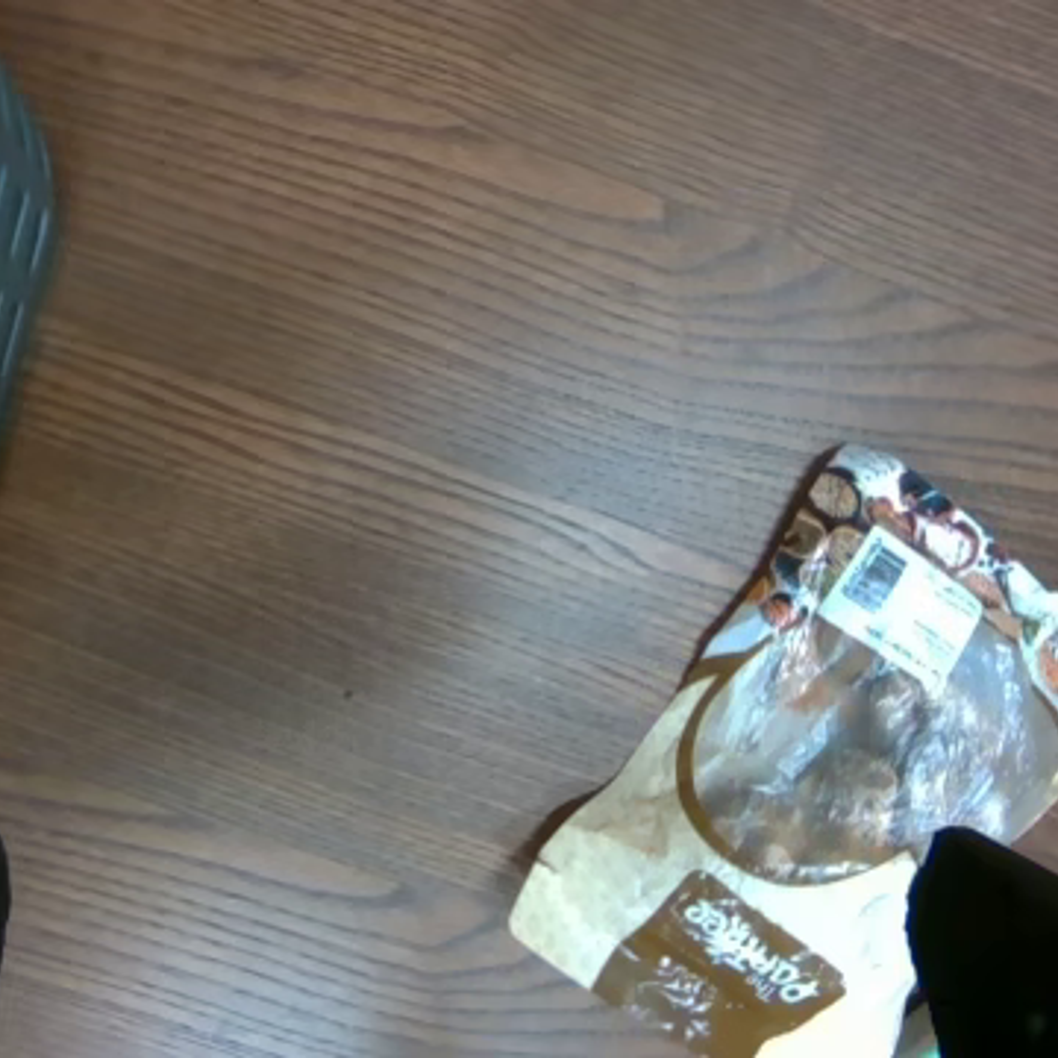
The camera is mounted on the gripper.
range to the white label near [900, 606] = 346 millimeters
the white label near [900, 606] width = 48 millimeters
